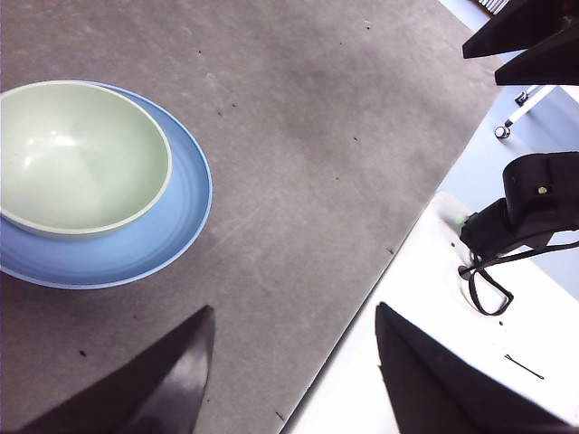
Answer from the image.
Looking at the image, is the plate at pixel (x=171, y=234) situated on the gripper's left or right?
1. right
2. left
2.
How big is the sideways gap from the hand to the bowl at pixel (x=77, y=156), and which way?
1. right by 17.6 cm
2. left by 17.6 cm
2.
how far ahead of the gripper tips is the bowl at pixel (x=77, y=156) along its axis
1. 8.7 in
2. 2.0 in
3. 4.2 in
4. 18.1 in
1.
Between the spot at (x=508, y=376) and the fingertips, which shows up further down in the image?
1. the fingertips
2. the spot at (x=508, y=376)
2.
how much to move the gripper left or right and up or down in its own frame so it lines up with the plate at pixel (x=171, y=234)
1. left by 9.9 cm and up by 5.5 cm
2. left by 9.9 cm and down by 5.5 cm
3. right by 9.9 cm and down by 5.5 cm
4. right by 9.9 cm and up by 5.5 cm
2.
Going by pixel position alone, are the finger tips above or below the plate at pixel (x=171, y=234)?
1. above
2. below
2.
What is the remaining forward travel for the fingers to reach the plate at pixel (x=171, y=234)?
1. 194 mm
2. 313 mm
1.
